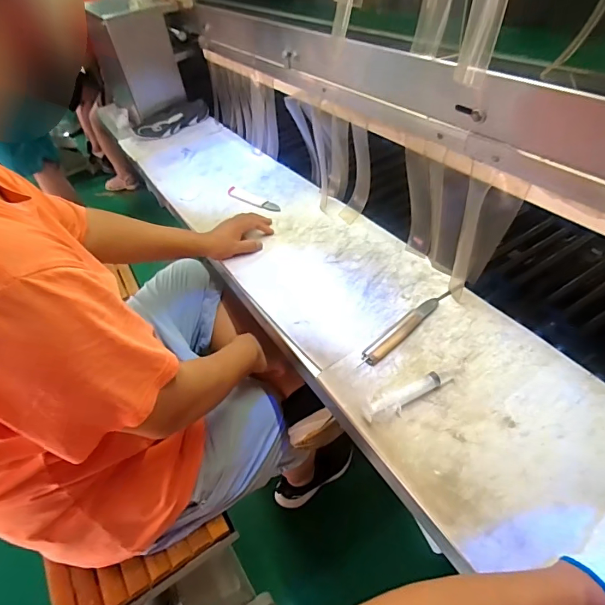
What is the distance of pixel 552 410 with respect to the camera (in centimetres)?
55.1

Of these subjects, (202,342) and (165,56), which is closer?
(202,342)

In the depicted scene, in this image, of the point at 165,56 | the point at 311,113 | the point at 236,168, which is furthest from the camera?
the point at 165,56

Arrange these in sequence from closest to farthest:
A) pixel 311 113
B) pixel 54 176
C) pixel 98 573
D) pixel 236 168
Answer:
pixel 98 573
pixel 311 113
pixel 236 168
pixel 54 176

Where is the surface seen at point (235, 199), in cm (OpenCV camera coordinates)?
(-16.3, -24.9, 105.6)

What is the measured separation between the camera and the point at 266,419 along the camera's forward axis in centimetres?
81.4

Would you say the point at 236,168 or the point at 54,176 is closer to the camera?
the point at 236,168

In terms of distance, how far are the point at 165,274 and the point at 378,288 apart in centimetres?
48.5

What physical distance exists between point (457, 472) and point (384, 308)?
0.287 metres

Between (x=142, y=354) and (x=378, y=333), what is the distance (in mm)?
357

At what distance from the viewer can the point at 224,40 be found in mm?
1186

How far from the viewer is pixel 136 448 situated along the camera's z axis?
2.053 ft

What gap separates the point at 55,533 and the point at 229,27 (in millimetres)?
1169

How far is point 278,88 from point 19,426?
893 millimetres

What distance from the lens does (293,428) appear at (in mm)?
831

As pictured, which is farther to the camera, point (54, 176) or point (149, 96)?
point (54, 176)

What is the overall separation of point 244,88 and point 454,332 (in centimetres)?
91.2

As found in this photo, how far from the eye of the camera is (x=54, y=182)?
2.243 meters

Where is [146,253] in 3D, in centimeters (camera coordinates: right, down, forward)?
(-30.6, -9.7, 85.9)

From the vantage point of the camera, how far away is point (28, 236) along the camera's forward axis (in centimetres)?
39.8

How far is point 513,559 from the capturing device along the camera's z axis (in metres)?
0.446

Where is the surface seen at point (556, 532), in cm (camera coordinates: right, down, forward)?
(26.6, 24.1, 45.8)

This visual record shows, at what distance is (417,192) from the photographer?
759 millimetres
